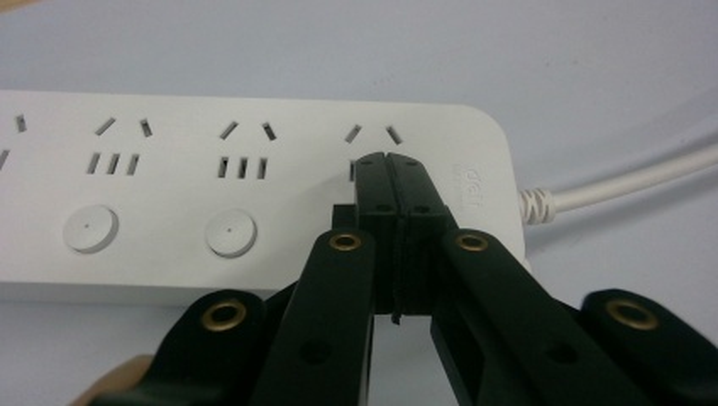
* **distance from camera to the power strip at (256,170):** 11.9 centimeters
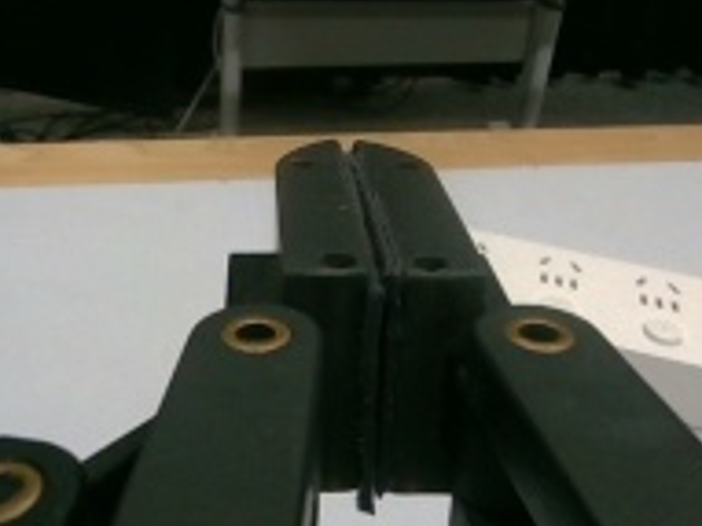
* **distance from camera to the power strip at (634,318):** 33.8 centimeters
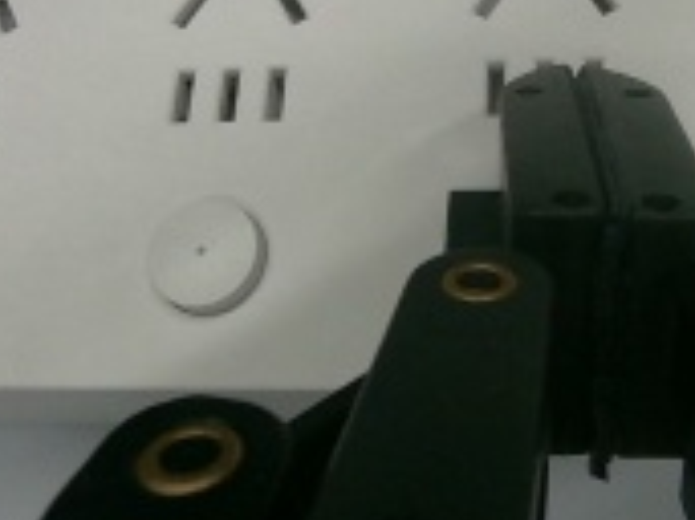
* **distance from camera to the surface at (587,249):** 7.7 centimeters
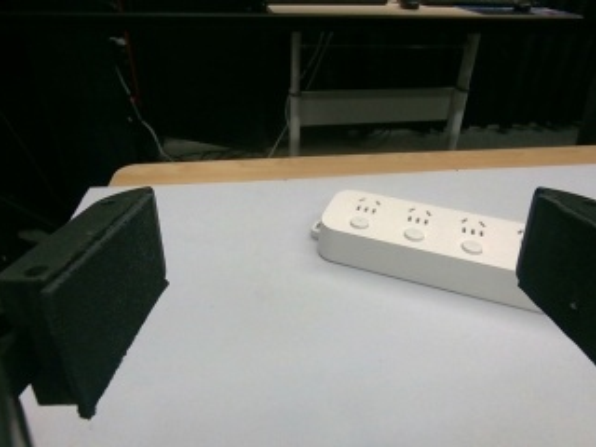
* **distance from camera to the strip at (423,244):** 29.1 centimeters
